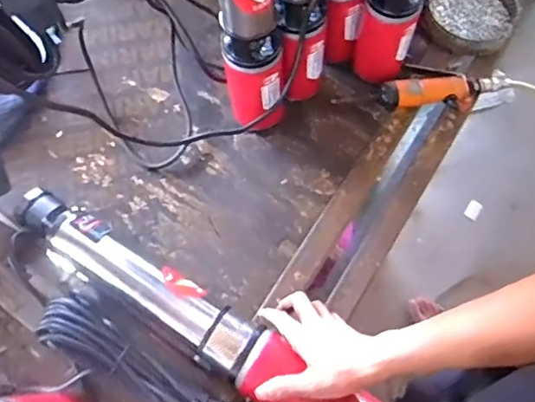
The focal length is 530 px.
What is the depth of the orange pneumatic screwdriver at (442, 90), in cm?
79.1
